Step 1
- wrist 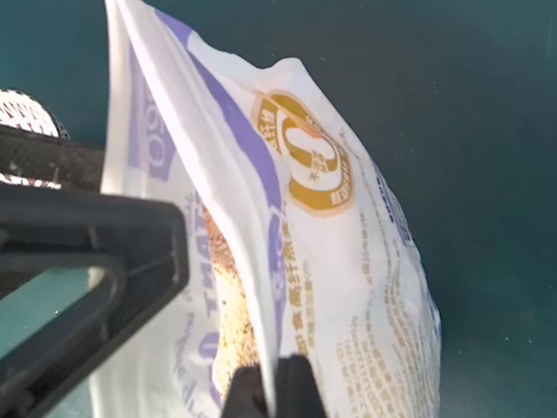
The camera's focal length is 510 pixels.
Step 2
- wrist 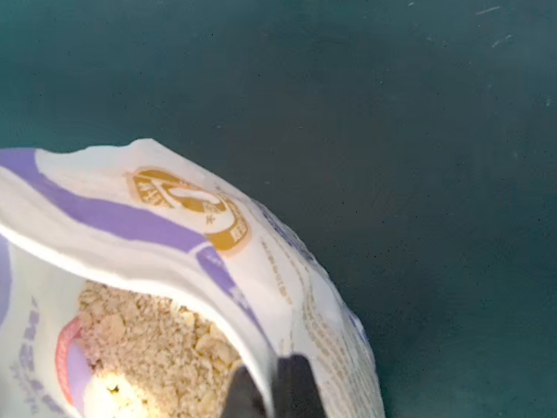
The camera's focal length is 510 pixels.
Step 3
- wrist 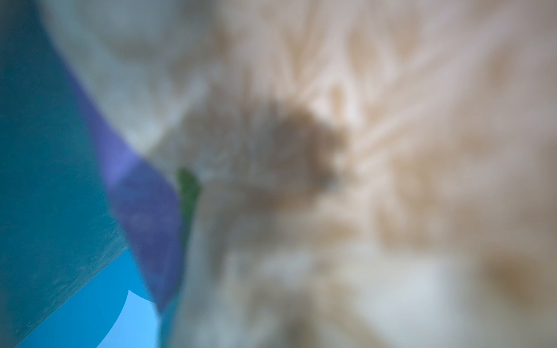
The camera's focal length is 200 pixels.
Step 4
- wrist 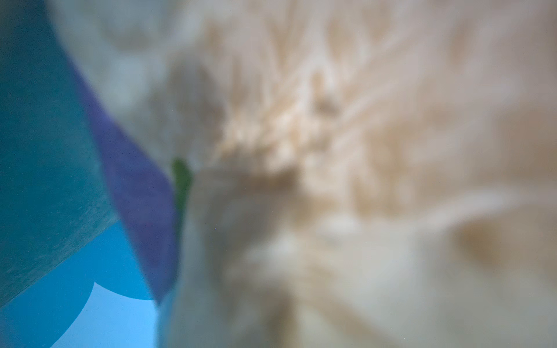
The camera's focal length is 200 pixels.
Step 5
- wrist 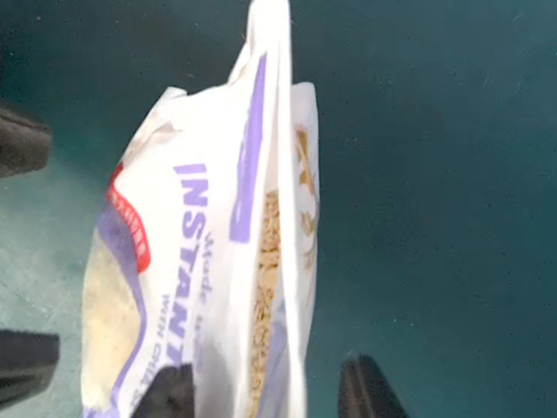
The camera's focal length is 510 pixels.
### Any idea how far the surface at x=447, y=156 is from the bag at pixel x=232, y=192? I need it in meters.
0.241 m

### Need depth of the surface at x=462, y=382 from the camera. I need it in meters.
0.316 m

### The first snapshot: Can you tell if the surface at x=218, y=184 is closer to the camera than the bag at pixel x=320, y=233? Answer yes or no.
yes

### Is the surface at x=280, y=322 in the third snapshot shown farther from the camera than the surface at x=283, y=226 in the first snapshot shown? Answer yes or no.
no

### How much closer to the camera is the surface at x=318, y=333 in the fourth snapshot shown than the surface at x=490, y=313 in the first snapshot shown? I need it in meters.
0.216 m

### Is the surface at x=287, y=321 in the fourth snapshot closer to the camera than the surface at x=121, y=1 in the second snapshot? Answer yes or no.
yes

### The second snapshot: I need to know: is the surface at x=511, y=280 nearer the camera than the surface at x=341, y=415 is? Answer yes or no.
no

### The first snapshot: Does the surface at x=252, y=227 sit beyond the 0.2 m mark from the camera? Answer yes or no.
no

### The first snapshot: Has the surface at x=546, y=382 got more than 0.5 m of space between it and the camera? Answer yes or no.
no

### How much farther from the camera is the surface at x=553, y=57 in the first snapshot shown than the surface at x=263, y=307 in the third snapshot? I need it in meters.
0.216 m

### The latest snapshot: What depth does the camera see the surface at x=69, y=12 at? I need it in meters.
0.270 m

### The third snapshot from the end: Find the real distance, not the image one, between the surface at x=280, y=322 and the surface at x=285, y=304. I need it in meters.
0.026 m

